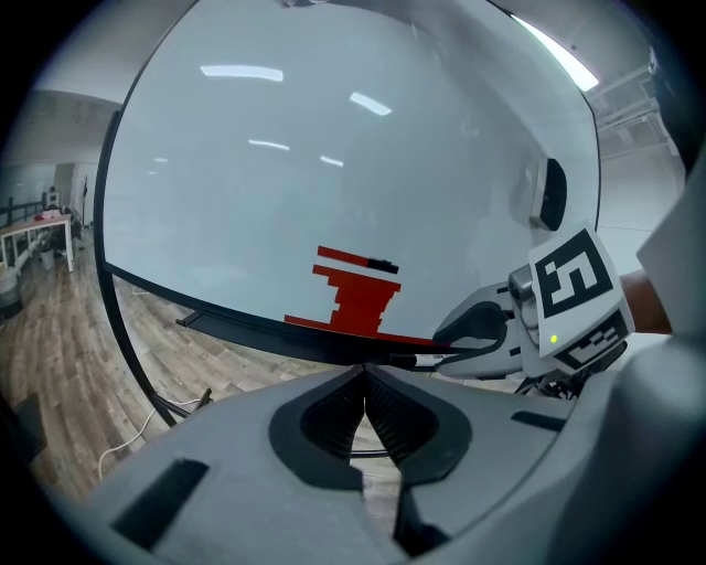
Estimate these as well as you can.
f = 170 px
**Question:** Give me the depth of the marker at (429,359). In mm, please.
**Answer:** 203 mm.

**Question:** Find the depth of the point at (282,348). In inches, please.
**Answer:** 7.1 in.

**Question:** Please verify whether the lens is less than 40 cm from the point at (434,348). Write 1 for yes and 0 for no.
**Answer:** 1

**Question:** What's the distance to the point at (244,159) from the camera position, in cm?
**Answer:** 13.5 cm.

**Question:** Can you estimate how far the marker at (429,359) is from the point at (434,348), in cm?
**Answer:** 3.9 cm.

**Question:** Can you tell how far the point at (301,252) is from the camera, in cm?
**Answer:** 17.5 cm.

